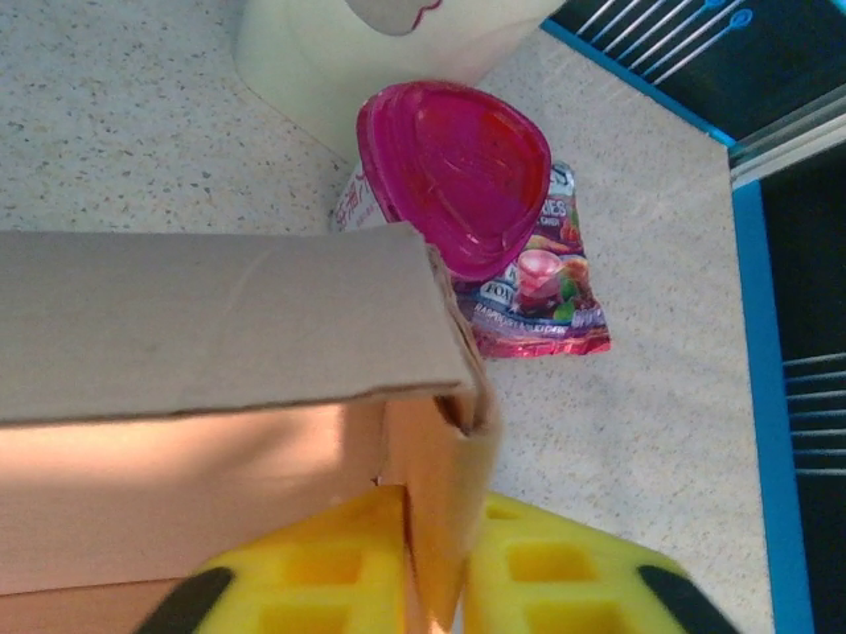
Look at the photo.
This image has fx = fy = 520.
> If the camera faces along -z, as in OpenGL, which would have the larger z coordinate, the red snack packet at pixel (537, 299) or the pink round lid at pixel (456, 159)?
The pink round lid.
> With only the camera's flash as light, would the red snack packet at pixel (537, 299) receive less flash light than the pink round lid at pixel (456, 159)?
Yes.
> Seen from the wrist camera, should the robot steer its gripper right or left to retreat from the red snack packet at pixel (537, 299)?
Left.
